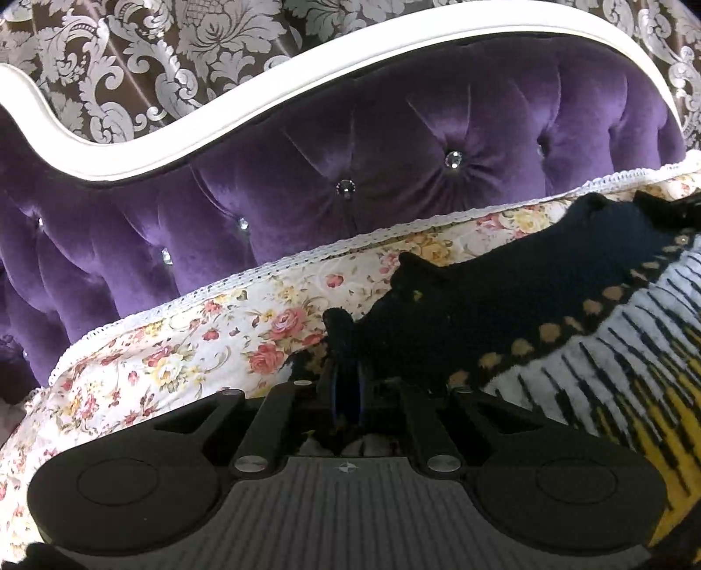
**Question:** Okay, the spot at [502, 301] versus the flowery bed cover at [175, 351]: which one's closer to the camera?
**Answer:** the spot at [502, 301]

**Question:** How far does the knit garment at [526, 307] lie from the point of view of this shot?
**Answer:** around 13.4 cm

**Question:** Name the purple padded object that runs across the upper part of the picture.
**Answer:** It is a tufted, velvet-like headboard with a white frame.

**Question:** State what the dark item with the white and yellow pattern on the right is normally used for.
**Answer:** It looks like a knit garment, which is normally worn on the body for warmth.

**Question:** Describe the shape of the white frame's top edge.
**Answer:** It is a smooth, wavy curve that dips on the left and arches up on the right.

